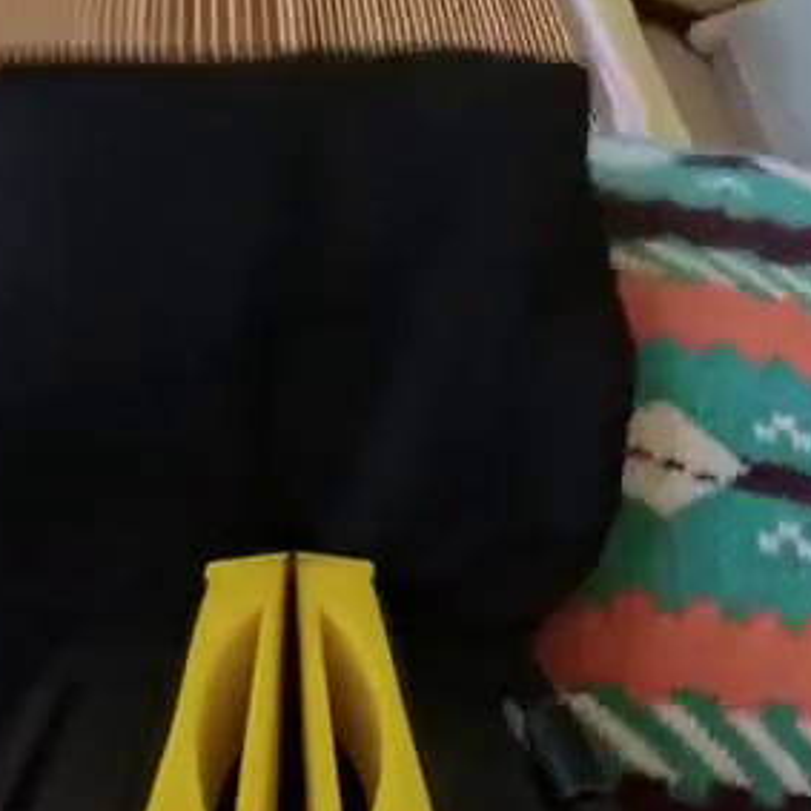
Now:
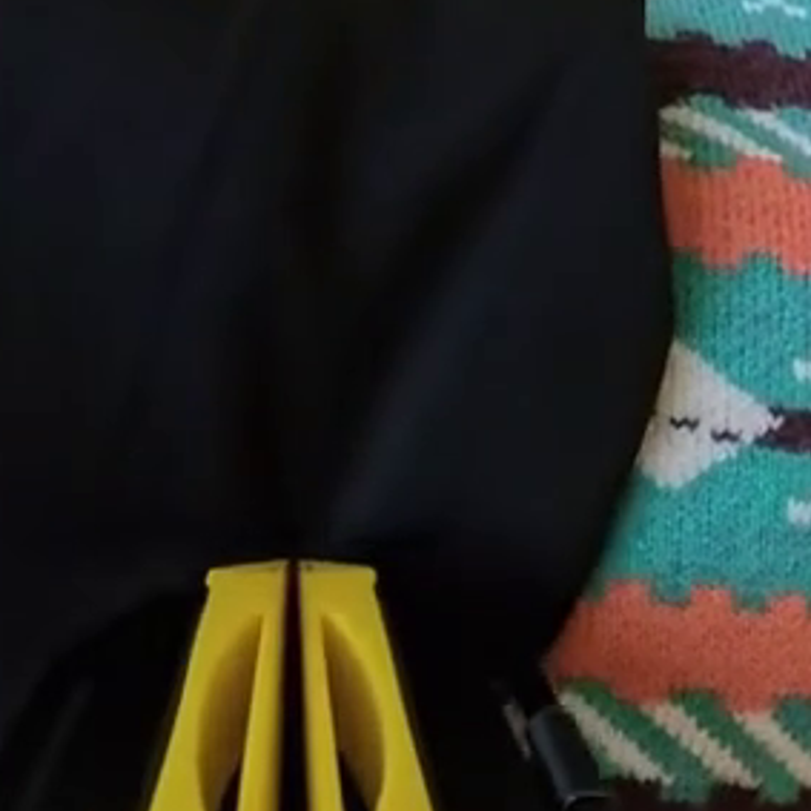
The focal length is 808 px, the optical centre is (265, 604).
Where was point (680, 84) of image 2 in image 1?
[655, 227]
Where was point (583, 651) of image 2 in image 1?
[592, 651]
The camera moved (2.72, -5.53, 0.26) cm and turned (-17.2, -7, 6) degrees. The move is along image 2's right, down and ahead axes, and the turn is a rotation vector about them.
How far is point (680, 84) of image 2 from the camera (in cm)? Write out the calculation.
Match in image 1: (655, 227)
Lens distortion: too large to triangulate
Depth by eye ~ 13.6 cm
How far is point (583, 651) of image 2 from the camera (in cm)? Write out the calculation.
Match in image 1: (592, 651)
Lens distortion: too large to triangulate
Depth by eye ~ 14.8 cm
